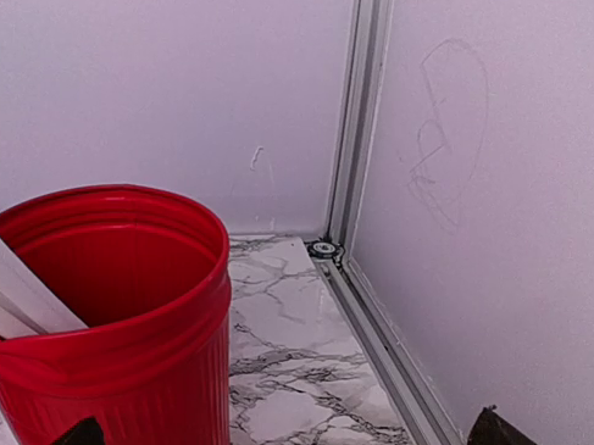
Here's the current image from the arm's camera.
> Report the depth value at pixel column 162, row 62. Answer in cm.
41.3 cm
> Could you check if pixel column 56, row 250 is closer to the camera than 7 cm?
No
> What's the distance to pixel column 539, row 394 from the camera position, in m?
0.226 m
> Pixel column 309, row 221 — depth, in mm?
539 mm
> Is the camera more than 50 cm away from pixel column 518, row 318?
No
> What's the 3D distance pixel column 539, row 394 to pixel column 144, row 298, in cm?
24.7 cm
